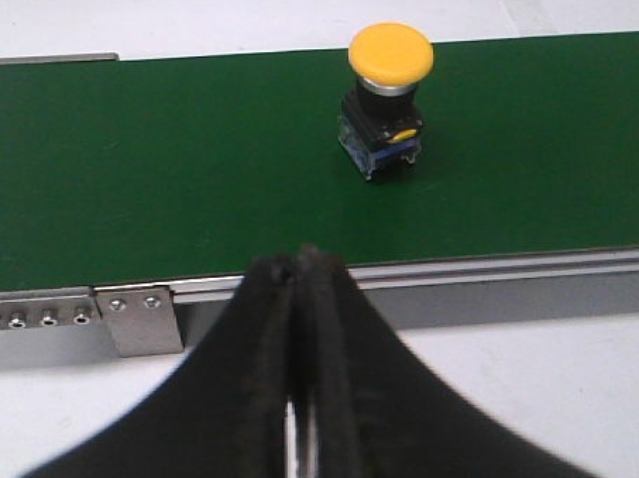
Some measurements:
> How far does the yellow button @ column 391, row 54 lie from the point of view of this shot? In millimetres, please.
It's roughly 315 mm from the lens.
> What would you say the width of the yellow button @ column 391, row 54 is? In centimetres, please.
Something like 3.8 cm.
